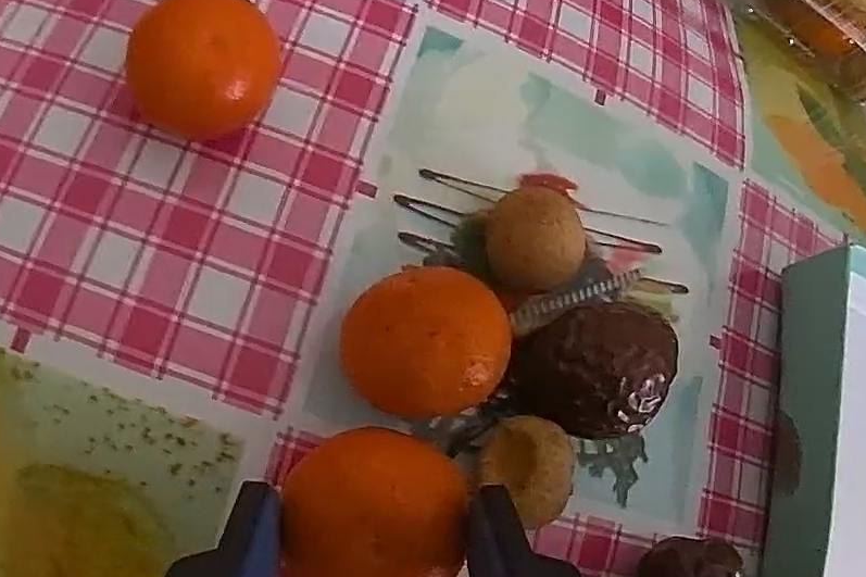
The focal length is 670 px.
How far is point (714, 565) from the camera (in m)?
0.14
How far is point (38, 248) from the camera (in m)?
0.14
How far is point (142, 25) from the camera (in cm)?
13.1
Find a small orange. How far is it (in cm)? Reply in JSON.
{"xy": [200, 58], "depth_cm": 13.1}
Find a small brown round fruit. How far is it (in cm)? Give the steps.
Location: (531, 229)
Edges: (535, 186), (535, 291)
Apparent size = 291 - 186 = 105 px
True size ~ 2.6 cm
Distance = focal length * true size / apparent size = 670 * 2.6 / 105 = 16.6 cm
